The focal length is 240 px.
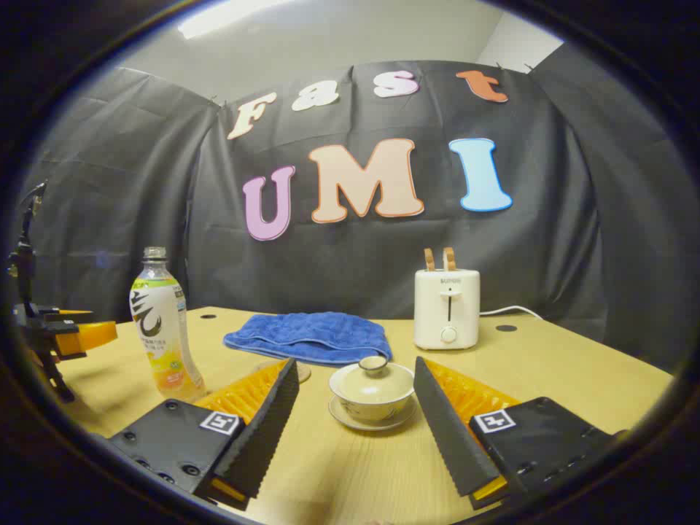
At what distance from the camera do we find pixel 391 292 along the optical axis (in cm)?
73.6

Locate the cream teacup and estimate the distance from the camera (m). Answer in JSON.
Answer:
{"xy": [372, 390], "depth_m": 0.179}

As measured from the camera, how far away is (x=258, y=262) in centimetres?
83.4

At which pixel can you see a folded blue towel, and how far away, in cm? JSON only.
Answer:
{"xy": [311, 335], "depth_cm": 41.2}

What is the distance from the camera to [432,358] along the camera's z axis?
1.224ft

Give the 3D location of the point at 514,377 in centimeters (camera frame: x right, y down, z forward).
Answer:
(23.8, 19.0, 24.2)

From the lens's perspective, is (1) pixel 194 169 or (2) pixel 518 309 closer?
(2) pixel 518 309

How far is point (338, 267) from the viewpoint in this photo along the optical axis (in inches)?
30.38

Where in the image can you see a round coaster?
(302, 372)

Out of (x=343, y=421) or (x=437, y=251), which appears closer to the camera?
(x=343, y=421)

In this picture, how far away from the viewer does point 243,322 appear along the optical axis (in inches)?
24.92

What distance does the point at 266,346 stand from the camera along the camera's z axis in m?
0.40

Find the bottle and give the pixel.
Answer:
(160, 324)

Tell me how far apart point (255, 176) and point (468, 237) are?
2.799 feet

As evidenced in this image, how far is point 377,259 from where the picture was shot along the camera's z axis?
738 millimetres

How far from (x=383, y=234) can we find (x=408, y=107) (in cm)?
59.8

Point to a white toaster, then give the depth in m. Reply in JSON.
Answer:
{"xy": [446, 306], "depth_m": 0.391}

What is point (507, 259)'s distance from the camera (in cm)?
58.5

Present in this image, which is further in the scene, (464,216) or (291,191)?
(291,191)

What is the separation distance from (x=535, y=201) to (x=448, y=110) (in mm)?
504

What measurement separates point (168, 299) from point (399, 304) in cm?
65.4

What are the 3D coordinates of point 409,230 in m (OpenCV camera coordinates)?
(0.183, -0.114, 0.703)
